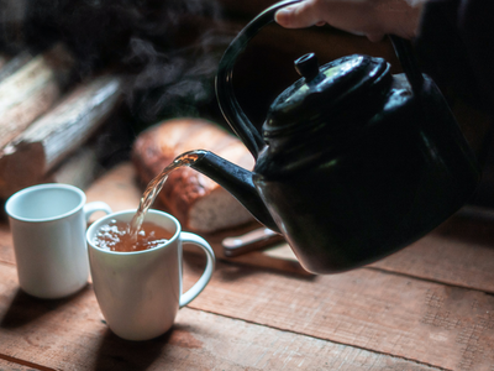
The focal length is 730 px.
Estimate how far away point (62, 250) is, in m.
0.795
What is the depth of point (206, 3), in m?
1.149
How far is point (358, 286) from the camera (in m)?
0.836
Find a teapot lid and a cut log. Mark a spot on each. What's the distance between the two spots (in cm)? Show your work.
Teapot lid: pixel (329, 93), depth ≈ 55.8 cm
Cut log: pixel (0, 111), depth ≈ 100.2 cm
Difference across the image ≈ 38.8 cm
Depth difference = 100.2 - 55.8 = 44.4 cm
Distance = √(difference across the image² + depth difference²) = √(38.8² + 44.4²) = 59.0 cm
